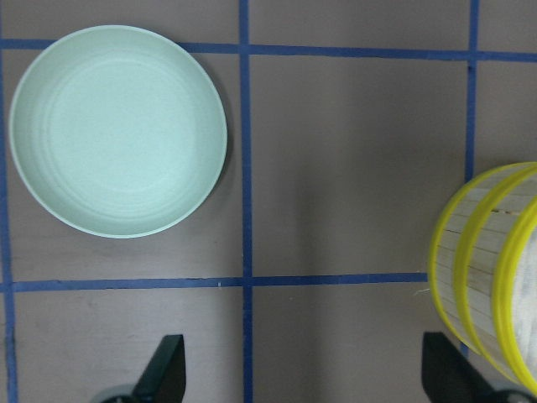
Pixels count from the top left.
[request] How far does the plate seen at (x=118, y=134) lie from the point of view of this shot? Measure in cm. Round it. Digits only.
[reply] 39
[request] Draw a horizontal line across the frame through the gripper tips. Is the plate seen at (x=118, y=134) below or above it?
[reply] Above.
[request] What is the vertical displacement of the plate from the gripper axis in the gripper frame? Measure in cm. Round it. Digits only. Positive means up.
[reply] 10
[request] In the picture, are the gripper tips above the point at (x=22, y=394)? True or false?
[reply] True.
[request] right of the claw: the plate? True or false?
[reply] False.
